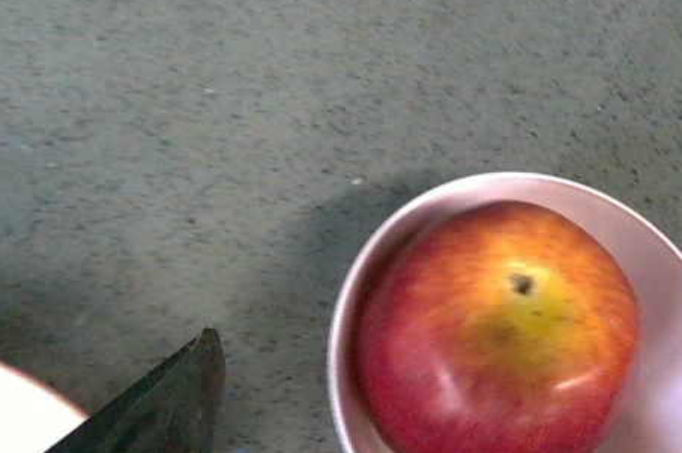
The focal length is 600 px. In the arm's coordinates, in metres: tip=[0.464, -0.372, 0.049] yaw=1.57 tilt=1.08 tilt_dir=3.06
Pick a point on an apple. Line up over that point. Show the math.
Apple: pixel (497, 332)
Spot straight below the gripper: (403, 428)
Error right in the picture ≈ 0.019 m
Error up in the picture ≈ 0.019 m
Picture right, in the arm's axes = (cos(yaw), sin(yaw)) = (cos(1.57), sin(1.57)) = (0.001, 1.000)
Picture up, in the arm's axes = (-sin(yaw), cos(yaw)) = (-1.000, 0.001)
Move = error right × picture right + error up × picture up = 0.019 × (0.001, 1.000) + 0.019 × (-1.000, 0.001) = (-0.019, 0.019) m
Goal = tip + move = (0.464, -0.372) + (-0.019, 0.019) = (0.445, -0.353) m
Length of the move = √((-0.019)² + 0.019²) = 0.027 m
Already lined up (within 0.02 m)? 0.027 ≥ 0.02, so no
